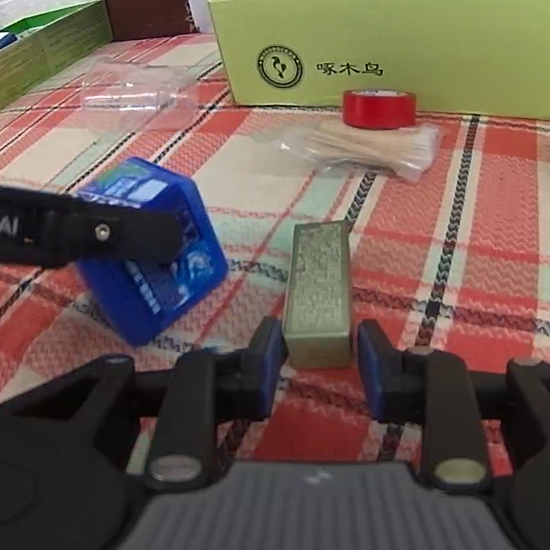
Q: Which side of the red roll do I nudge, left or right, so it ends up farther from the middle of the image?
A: left
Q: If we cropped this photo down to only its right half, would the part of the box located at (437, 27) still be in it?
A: yes
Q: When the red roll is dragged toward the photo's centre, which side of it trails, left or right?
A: right
